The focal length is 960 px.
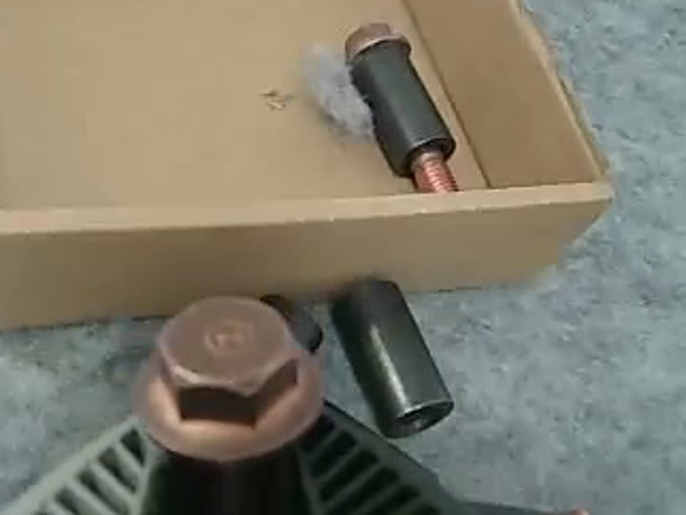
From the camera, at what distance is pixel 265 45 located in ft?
0.83

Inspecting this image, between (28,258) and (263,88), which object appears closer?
(28,258)

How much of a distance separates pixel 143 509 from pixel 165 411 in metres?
0.01

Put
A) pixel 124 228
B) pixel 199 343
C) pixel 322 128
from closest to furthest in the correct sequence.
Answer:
pixel 199 343
pixel 124 228
pixel 322 128

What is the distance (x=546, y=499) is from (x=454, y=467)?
2.1 centimetres

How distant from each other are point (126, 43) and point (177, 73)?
0.050 feet

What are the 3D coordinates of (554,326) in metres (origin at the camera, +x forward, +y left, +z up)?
(0.233, -0.051, -0.017)

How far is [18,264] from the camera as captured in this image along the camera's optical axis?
174 millimetres

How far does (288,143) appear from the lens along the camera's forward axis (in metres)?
0.24

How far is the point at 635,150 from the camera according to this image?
0.28 metres

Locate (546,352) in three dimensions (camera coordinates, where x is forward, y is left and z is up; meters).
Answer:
(0.228, -0.048, -0.022)

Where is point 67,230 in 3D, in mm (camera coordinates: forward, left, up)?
(168, 49, 5)

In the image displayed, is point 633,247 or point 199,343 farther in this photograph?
point 633,247

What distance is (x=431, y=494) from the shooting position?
103mm

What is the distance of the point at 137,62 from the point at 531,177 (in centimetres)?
10.2

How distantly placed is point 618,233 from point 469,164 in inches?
1.71

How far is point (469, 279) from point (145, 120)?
0.09 metres

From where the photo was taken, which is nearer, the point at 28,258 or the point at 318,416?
the point at 318,416

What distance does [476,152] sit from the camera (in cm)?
25.4

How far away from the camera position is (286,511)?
0.12 m

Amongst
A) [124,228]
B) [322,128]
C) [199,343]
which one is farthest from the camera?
[322,128]

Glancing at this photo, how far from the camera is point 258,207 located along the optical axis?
0.18 m

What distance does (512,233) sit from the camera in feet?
0.70
